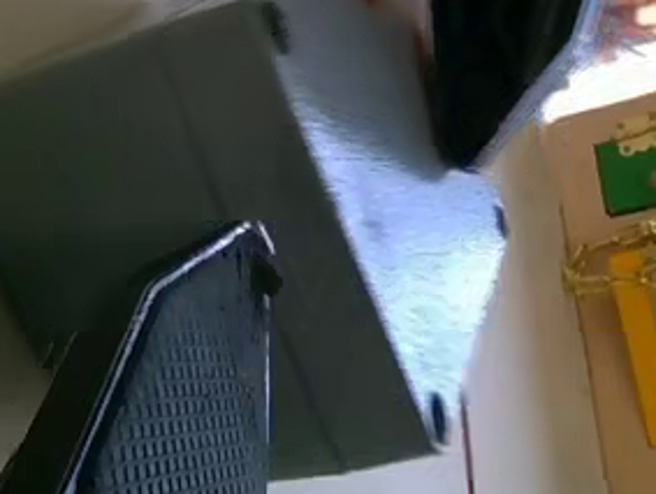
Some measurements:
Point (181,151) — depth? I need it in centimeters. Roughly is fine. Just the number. 12
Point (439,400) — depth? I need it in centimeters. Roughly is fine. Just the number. 13
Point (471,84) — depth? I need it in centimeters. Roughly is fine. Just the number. 15
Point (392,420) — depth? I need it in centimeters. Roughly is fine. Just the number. 13
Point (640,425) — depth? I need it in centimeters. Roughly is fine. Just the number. 49
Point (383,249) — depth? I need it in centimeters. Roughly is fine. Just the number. 13
